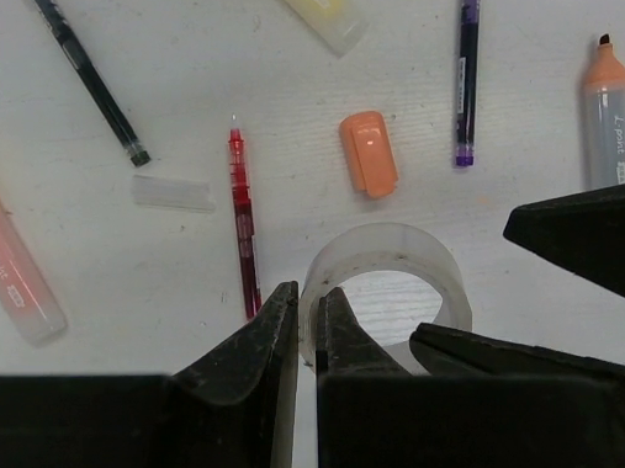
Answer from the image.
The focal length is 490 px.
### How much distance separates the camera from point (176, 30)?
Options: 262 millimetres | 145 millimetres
262 millimetres

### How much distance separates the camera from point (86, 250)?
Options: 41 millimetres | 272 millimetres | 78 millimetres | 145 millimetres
272 millimetres

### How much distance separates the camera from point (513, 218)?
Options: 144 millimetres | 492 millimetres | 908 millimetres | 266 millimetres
144 millimetres

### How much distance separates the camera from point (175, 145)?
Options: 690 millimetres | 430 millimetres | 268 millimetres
268 millimetres

